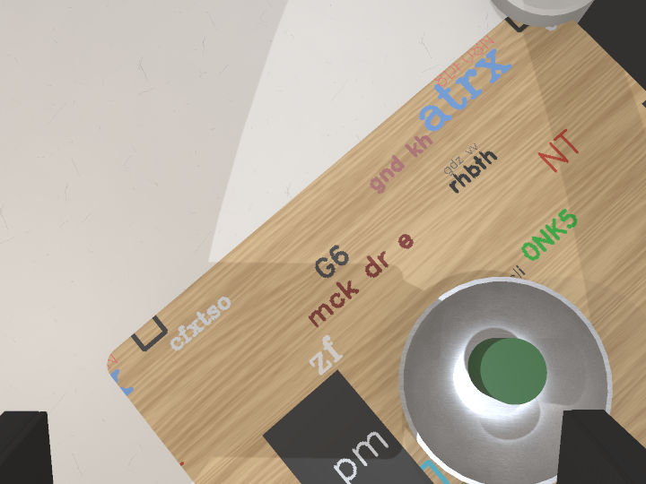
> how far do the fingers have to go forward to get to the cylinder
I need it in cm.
24.3 cm.
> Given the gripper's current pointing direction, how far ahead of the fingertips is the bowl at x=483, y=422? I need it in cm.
27.2 cm.
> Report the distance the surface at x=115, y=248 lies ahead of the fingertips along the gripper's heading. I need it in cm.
33.6 cm.
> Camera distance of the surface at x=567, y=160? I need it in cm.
46.3 cm.
